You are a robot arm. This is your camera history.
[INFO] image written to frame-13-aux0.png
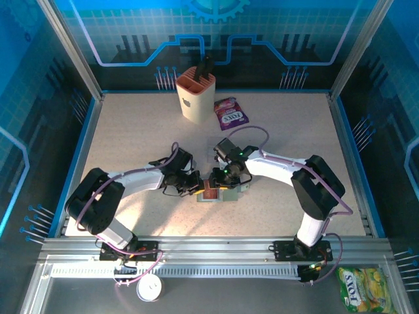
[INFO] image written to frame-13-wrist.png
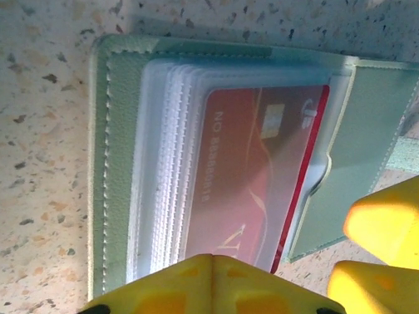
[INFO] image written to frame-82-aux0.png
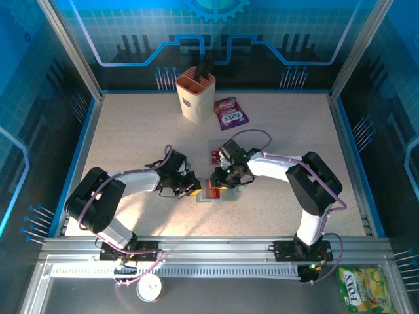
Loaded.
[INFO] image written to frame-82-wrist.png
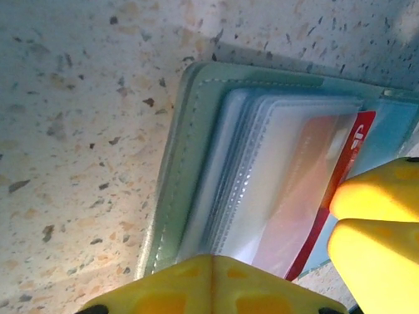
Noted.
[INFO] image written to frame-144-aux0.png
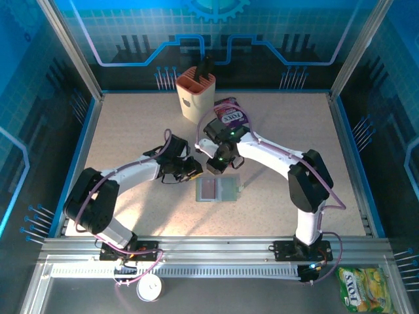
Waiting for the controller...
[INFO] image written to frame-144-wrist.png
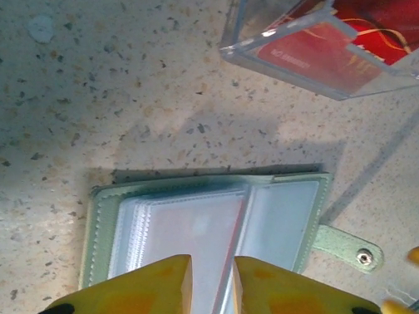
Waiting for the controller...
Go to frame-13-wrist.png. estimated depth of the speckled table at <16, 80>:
6.6 centimetres
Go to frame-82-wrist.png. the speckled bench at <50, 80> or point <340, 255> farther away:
Point <340, 255>
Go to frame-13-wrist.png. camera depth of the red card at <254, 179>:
10.4 centimetres
